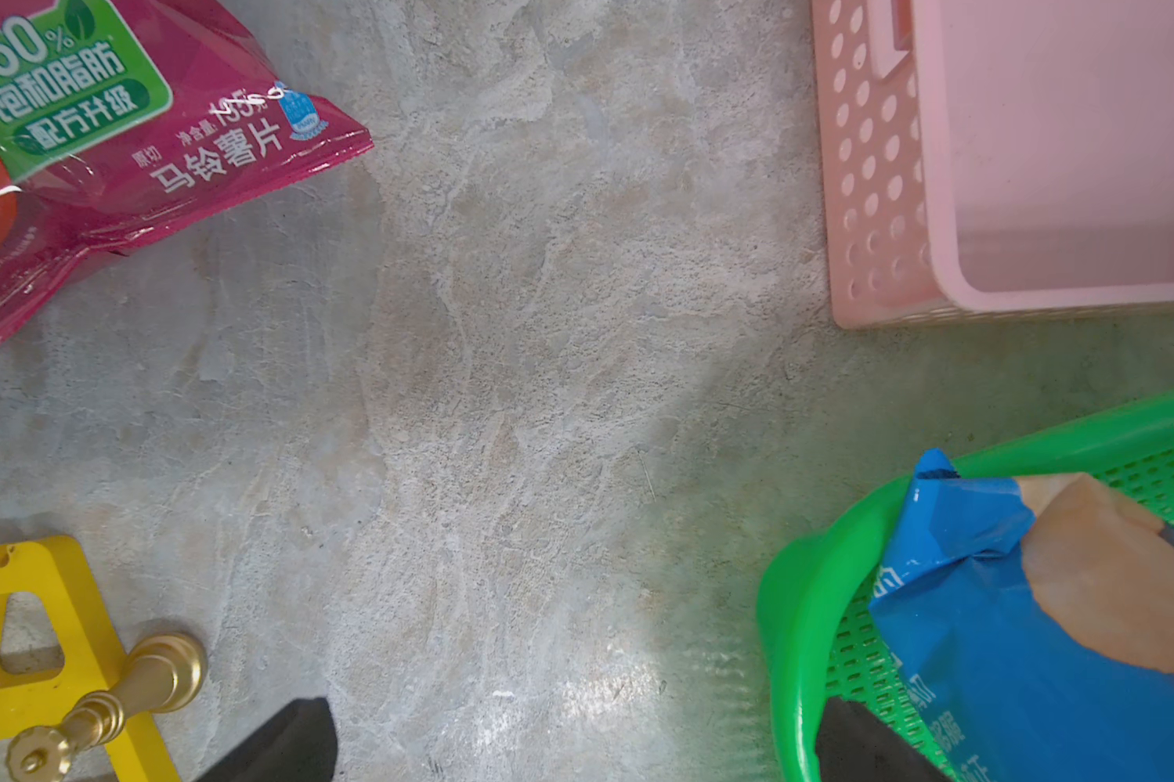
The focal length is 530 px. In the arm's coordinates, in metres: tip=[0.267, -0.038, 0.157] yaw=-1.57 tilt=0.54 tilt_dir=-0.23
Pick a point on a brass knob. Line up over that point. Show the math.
Brass knob: at (41, 755)
Going straight down, the gripper lands at: (538, 551)
Gap right in the picture: about -0.155 m
Gap up in the picture: about -0.042 m
Picture right, in the arm's axes = (cos(yaw), sin(yaw)) = (cos(-1.57), sin(-1.57)) = (0.001, -1.000)
Picture up, in the arm's axes = (-sin(yaw), cos(yaw)) = (1.000, 0.001)
Move = gap right * picture right + gap up * picture up = -0.155 * (0.001, -1.000) + (-0.042) * (1.000, 0.001) = (-0.042, 0.155) m
New position = tip + move = (0.267, -0.038) + (-0.042, 0.155) = (0.225, 0.117) m
Length of the move = sqrt((-0.042)^2 + 0.155^2) = 0.161 m
Lined up before moving (within 0.02 m)? 0.161 >= 0.02, so no
